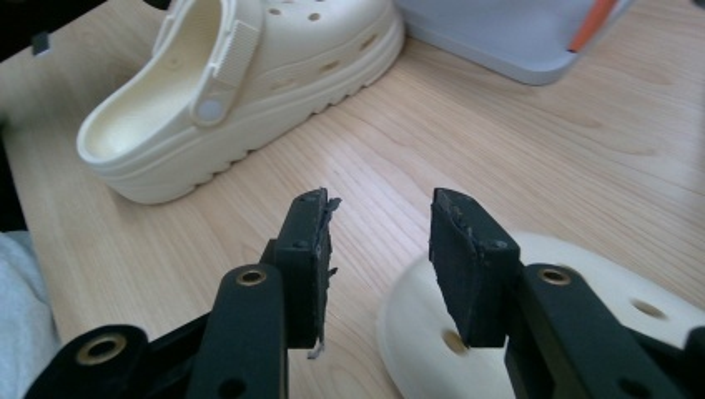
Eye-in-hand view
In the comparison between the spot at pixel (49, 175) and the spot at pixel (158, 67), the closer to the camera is the spot at pixel (158, 67).
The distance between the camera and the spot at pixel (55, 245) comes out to eleven inches.
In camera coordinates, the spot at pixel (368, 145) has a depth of ten inches.
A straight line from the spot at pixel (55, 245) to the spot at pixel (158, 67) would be six inches long.
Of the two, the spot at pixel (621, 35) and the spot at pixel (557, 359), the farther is the spot at pixel (621, 35).
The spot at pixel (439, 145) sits ten inches from the camera.
